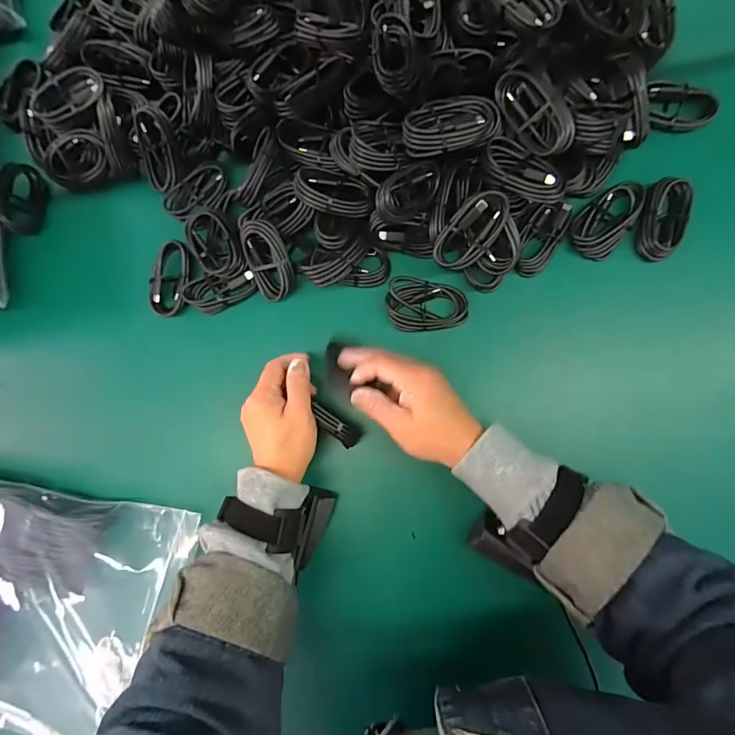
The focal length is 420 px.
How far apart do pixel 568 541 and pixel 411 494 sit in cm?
15.4

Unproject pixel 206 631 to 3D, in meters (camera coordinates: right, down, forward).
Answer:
(-0.109, 0.179, 0.284)

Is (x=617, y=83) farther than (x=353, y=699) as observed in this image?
Yes

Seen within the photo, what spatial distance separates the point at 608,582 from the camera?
279 millimetres

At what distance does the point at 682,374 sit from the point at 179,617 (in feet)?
2.49

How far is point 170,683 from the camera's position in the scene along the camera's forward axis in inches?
10.44

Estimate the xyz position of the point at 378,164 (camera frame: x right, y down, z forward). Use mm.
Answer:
(9, -174, 360)

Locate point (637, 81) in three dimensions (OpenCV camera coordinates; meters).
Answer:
(0.237, -0.252, 0.370)

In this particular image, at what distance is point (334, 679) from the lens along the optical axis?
1.197ft

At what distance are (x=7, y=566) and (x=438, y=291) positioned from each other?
0.48m

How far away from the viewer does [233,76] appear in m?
0.43

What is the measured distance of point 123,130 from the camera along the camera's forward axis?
42.9 centimetres

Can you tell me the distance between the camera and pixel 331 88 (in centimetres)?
38.7

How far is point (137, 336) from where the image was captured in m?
0.52

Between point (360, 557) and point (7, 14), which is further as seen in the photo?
point (7, 14)

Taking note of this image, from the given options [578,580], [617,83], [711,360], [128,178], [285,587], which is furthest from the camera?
[711,360]

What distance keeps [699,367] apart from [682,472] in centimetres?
16.7

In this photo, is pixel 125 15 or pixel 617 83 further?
pixel 125 15

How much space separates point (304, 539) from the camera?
0.38 m

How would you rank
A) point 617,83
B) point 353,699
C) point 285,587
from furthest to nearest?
point 617,83, point 353,699, point 285,587

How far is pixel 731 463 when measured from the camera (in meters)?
0.60

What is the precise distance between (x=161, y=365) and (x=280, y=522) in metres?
0.30

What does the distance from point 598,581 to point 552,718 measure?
0.284 ft
